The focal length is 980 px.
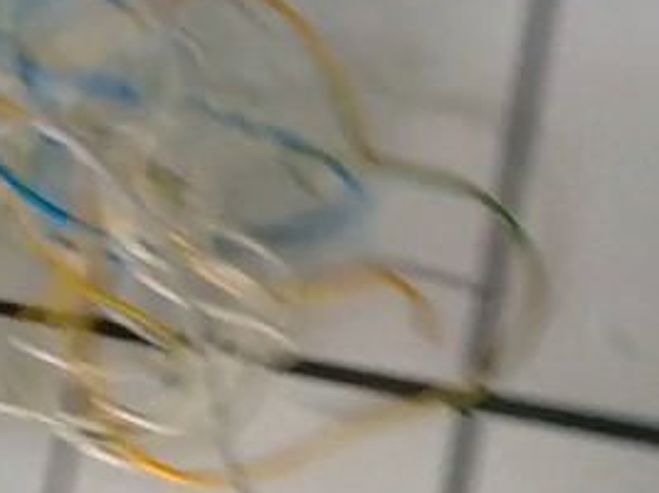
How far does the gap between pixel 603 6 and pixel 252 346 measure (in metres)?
0.09

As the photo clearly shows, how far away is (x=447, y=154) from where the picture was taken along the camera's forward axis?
17.5 centimetres

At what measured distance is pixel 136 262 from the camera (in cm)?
21.7

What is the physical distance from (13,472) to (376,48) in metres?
0.13

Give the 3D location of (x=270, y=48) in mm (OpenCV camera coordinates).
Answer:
(-12, -41, 208)

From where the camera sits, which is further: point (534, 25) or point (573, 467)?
point (534, 25)

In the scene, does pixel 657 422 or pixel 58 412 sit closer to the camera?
pixel 657 422

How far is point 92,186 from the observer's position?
9.10 inches

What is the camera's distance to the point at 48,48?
0.26 meters

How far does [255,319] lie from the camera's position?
0.20 metres

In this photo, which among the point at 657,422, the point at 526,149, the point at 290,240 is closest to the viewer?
the point at 657,422

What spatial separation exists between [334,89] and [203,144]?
0.111 feet

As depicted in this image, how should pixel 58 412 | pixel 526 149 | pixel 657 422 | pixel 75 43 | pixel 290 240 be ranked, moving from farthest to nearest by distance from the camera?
pixel 75 43, pixel 58 412, pixel 290 240, pixel 526 149, pixel 657 422

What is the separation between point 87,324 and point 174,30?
68 millimetres

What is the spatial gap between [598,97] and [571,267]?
0.095 feet

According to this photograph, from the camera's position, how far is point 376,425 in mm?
173

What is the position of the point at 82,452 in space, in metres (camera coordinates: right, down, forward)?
(-0.053, 0.045, 0.219)

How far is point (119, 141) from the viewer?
0.741 ft

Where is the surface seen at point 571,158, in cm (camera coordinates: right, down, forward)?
(4.0, -1.5, 16.0)

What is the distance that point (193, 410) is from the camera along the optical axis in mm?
201

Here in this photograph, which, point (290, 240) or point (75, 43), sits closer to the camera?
point (290, 240)

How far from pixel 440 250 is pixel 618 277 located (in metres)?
0.03

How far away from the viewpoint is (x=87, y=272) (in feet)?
0.75
